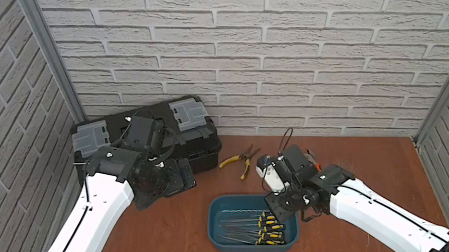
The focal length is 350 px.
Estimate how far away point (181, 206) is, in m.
1.048
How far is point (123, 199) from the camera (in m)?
0.518
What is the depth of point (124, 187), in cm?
51.1
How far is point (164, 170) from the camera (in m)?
0.703
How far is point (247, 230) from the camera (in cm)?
98.9
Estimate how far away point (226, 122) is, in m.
1.229
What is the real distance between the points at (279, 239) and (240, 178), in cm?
25.4
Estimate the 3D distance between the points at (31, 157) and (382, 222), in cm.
87.5
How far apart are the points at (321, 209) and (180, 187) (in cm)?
28.1
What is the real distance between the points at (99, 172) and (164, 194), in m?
0.197
